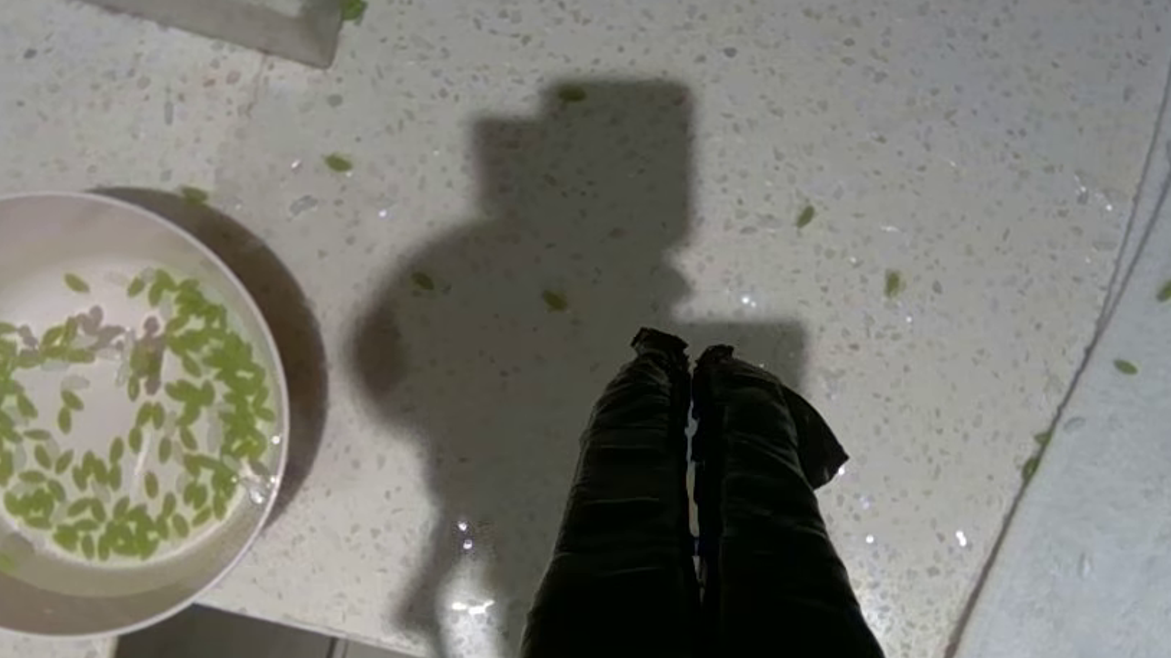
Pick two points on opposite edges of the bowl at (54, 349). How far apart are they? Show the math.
Real size ~ 12.8 cm
Opposite edges: (54, 193), (54, 635)
Size in pixels = 635 - 193 = 442 px
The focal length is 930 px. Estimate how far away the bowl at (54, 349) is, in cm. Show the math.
Depth = focal length * real size / size in pixels = 930 * 12.8 / 442 = 26.9 cm
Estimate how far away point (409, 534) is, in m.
0.318
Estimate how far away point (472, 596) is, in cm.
32.1
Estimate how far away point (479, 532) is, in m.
0.320
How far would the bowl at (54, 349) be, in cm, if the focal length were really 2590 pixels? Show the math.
Depth = focal length * real size / size in pixels = 2590 * 12.8 / 442 = 75.0 cm
